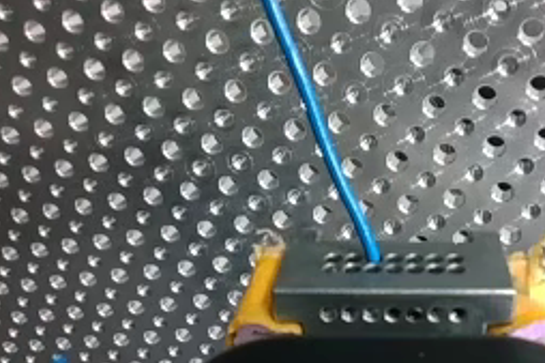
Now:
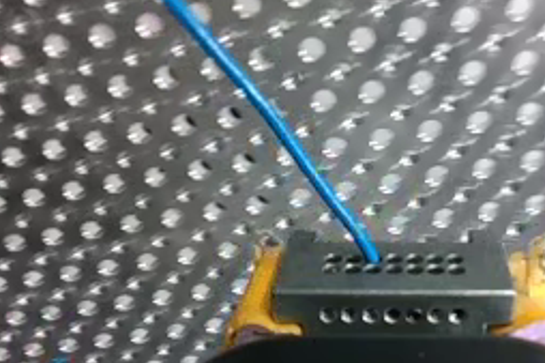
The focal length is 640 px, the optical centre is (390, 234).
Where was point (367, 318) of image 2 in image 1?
moved
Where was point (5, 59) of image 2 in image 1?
out of view
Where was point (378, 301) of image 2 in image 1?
moved
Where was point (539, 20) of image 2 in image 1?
out of view
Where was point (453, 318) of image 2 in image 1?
moved
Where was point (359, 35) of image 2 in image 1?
out of view
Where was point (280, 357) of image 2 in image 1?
on the gripper
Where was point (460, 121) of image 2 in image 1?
out of view
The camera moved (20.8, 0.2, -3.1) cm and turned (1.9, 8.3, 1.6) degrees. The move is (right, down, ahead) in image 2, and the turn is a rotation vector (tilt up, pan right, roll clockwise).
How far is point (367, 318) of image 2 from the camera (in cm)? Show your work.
Match in image 1: it moved, so can't triangulate
Depth by eye ~ 11.7 cm
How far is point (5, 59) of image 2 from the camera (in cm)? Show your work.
Match in image 1: out of view, so can't triangulate
Depth by eye ~ 26.2 cm
